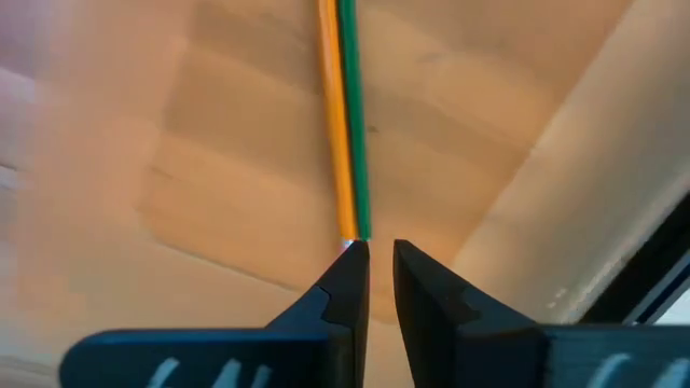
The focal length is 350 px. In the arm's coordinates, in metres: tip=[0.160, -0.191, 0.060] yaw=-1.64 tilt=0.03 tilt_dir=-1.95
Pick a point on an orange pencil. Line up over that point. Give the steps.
Orange pencil: at (333, 119)
Going straight down, the gripper lands at: (369, 183)
Offset right in the image ≈ -0.017 m
Offset up in the image ≈ 0.032 m
Image right, in the arm's axes = (cos(yaw), sin(yaw)) = (cos(-1.64), sin(-1.64)) = (-0.069, -0.998)
Image up, in the arm's axes = (-sin(yaw), cos(yaw)) = (0.998, -0.069)
Move = offset right × image right + offset up × image up = -0.017 × (-0.069, -0.998) + 0.032 × (0.998, -0.069) = (0.033, 0.015) m
Goal = tip + move = (0.160, -0.191) + (0.033, 0.015) = (0.193, -0.176) m
Length of the move = √(0.033² + 0.015²) = 0.036 m
Lined up already (within 0.02 m)? 0.036 ≥ 0.02, so no
